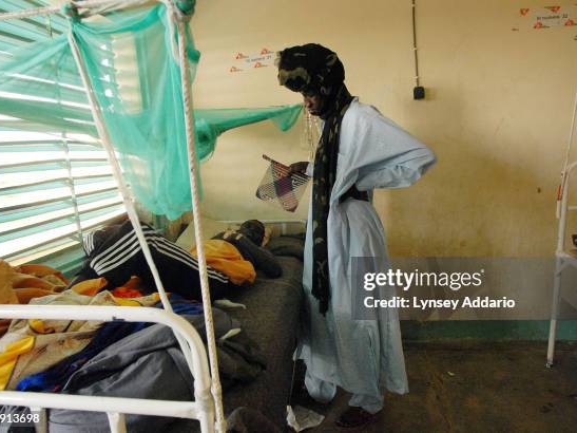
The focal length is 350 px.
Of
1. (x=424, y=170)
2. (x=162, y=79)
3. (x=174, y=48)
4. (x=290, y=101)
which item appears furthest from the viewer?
(x=290, y=101)

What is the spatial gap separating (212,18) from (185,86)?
1.88 m

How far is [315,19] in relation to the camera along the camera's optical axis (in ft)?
6.65

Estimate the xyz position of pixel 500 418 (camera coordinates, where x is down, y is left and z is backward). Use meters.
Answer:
(0.90, -0.94, -1.56)

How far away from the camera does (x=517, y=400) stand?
5.44 ft

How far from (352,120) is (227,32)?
1.21m

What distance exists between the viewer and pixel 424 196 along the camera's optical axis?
213 cm

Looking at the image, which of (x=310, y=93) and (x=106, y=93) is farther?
(x=310, y=93)

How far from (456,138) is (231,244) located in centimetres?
143

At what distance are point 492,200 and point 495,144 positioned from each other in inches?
12.9

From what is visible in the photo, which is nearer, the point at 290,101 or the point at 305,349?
the point at 305,349

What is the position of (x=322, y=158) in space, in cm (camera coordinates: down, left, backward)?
(-23, -14, -141)

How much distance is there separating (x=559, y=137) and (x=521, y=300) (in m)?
0.98

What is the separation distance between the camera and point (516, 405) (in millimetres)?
1630

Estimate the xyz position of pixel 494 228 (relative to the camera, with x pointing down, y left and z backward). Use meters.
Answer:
(0.07, -1.24, -2.11)

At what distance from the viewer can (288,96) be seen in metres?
2.14

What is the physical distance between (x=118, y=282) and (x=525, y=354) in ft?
7.22

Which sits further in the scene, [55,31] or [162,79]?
[55,31]

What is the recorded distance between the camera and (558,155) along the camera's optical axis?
1.99 metres

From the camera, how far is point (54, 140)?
145 cm

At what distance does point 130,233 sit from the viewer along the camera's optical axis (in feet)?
3.97

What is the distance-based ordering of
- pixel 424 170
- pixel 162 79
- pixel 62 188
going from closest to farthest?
pixel 162 79 → pixel 424 170 → pixel 62 188

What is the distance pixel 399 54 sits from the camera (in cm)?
201
